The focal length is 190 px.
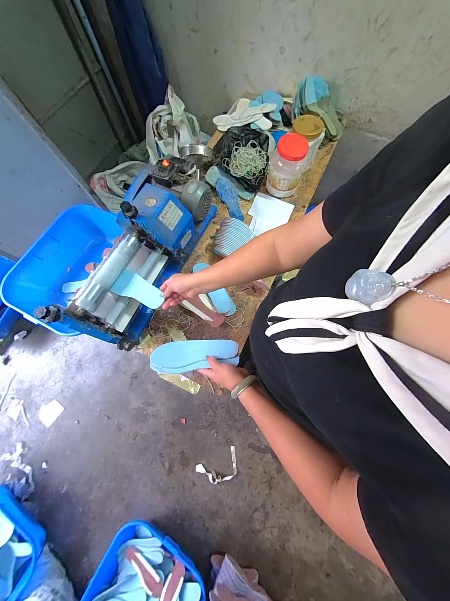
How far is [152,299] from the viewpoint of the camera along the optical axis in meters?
0.552

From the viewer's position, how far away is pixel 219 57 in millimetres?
1023

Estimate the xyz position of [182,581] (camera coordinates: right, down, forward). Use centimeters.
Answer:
(-20.7, 135.4, 92.1)

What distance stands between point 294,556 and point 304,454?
1.383m

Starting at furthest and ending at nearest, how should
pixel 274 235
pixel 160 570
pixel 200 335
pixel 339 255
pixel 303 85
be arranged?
pixel 160 570
pixel 303 85
pixel 200 335
pixel 274 235
pixel 339 255

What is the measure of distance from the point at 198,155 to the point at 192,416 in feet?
4.708

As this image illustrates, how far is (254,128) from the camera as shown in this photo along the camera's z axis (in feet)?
3.065

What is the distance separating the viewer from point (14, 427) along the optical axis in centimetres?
123.7

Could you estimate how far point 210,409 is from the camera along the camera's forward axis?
1246 millimetres

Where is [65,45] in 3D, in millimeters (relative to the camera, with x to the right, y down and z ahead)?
(-873, -1397, 1046)

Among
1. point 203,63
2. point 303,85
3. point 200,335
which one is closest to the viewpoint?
point 200,335

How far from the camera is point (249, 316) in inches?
28.18

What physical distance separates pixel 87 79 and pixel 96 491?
2.493 metres

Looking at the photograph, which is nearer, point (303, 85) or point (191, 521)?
point (303, 85)

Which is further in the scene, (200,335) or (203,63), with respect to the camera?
(203,63)

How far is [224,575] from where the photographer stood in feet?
2.930

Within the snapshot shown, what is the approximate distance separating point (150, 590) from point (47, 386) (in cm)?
123.8

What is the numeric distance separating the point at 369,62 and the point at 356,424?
1.414 m

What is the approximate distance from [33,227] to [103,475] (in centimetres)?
150.3

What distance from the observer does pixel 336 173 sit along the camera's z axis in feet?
4.192

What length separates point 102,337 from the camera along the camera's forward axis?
531mm

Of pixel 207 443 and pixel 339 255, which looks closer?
pixel 339 255

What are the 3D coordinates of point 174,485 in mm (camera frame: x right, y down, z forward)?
(-294, 1085, 1123)
